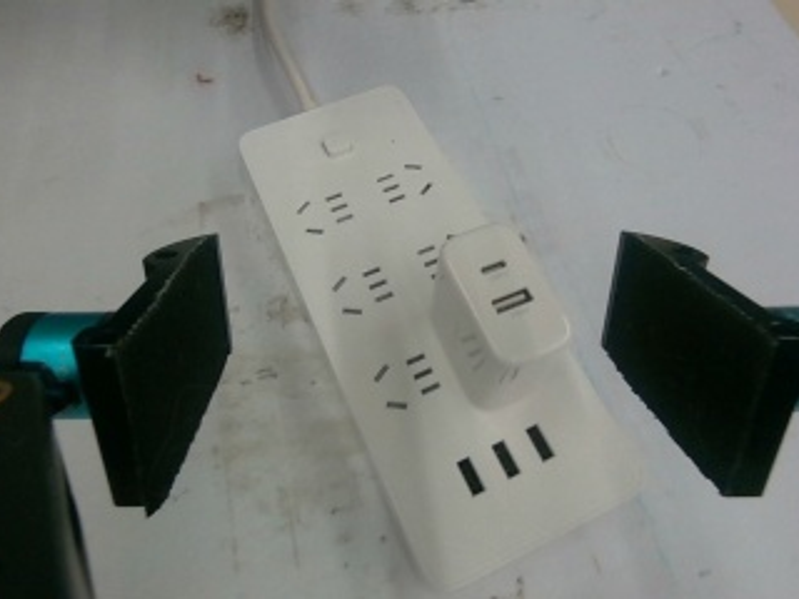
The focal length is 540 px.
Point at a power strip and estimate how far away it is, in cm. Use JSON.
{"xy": [500, 450], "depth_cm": 19.2}
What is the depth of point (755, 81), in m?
0.310
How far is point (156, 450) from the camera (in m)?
0.082
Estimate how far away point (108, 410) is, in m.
0.074
